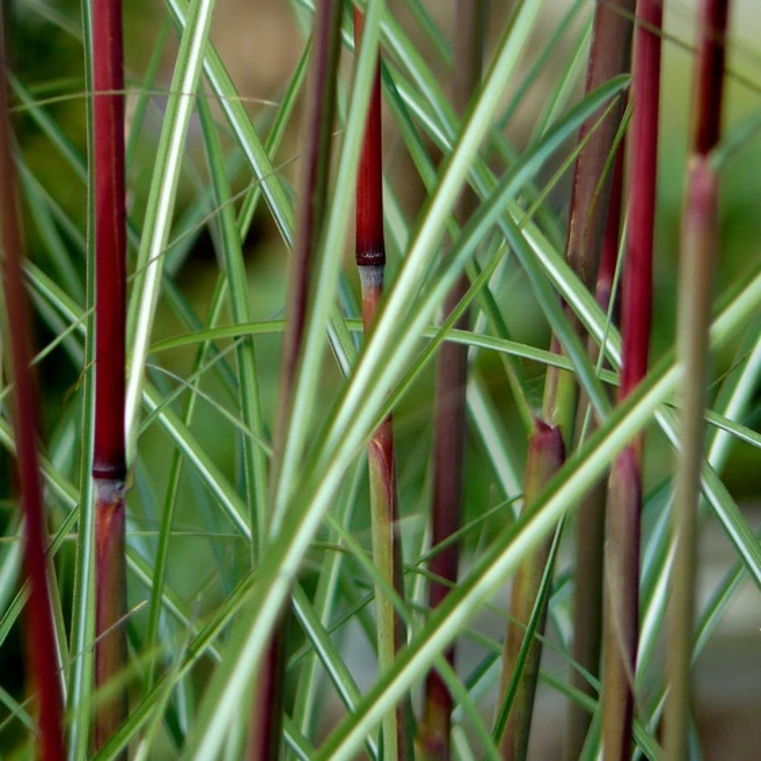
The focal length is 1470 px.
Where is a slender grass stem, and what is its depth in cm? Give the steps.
Position in the image: (692, 358)
Opposite edges: (676, 758), (714, 0)
Size in pixels = sqrt((714 - 676)^2 + (758 - 0)^2) = 759 px
Actual size ≈ 14.0 cm
Distance from the camera = focal length * actual size / size in pixels = 1470 * 14.0 / 759 = 27.1 cm
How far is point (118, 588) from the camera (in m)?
0.38
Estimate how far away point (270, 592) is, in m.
0.29
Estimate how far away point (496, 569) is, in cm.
30.7
